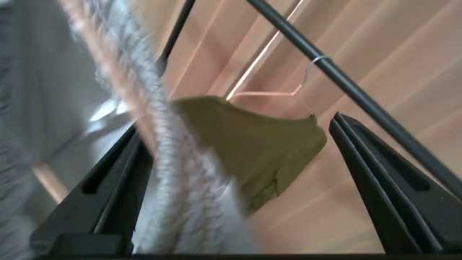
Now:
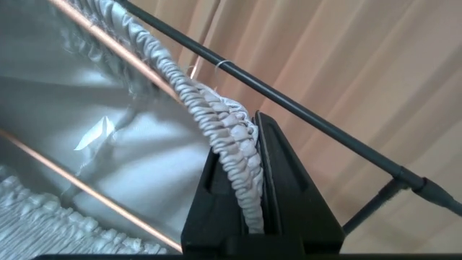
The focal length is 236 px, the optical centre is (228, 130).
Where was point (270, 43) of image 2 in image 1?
[361, 47]
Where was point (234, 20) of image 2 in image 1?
[328, 11]
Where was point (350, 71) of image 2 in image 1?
[452, 102]
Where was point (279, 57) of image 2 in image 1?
[366, 65]
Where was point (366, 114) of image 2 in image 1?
[452, 156]
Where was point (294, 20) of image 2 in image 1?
[403, 26]
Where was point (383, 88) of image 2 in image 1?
out of view
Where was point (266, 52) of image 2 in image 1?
[352, 55]
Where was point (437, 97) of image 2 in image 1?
out of view
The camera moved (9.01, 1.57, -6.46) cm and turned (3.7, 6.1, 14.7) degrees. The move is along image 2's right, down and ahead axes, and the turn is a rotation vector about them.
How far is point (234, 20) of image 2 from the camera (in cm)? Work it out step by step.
Same point in image 1: (328, 11)
Lens distortion: small
With the camera's turn undone = (328, 11) rotated by (-3.7, -6.1, -14.7) degrees = (268, 16)
Shift in x = 268 - 234 = 34 px
Pixels from centre = 268 - 228 = 40 px
Depth = (focal length · move right - pixels from centre · move ahead) / shift = (236 · 9.01 - 40 · (-6.46)) / 34 = (2126.36 - (-258.4)) / 34 = 2384.76 / 34 = 70.1 cm
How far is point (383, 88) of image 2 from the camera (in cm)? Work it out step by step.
Same point in image 1: out of view, so can't triangulate
Estimated depth ≈ 67.5 cm
